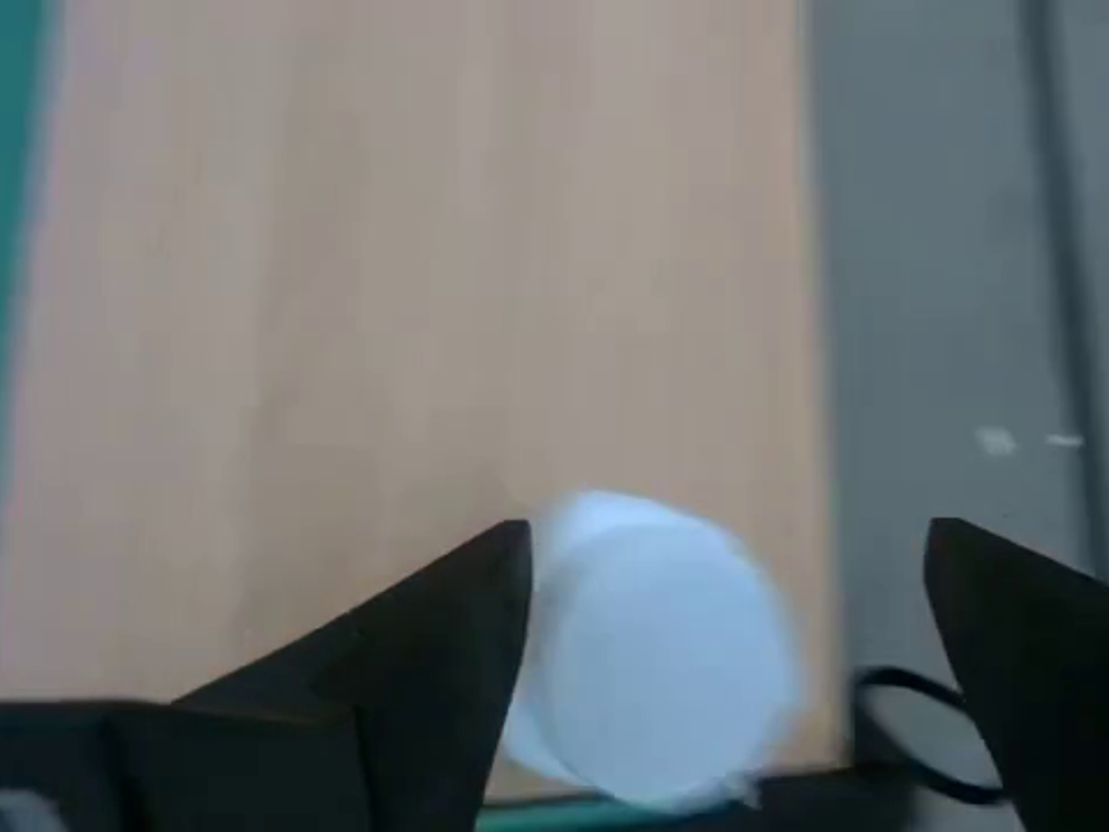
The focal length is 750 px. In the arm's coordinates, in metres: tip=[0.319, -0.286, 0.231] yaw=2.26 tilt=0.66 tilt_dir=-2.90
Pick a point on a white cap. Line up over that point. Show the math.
White cap: at (652, 648)
Spot straight below the gripper: (710, 548)
Offset right in the picture ≈ -0.009 m
Offset up in the picture ≈ -0.014 m
Picture right, in the arm's axes = (cos(yaw), sin(yaw)) = (cos(2.26), sin(2.26)) = (-0.636, 0.772)
Picture up, in the arm's axes = (-sin(yaw), cos(yaw)) = (-0.772, -0.636)
Move = offset right × picture right + offset up × picture up = -0.009 × (-0.636, 0.772) + (-0.014) × (-0.772, -0.636) = (0.017, 0.002) m
New position = tip + move = (0.319, -0.286) + (0.017, 0.002) = (0.336, -0.284) m
Distance to move = √(0.017² + 0.002²) = 0.017 m
Lined up before moving (within 0.02 m)? 0.017 < 0.02, so yes
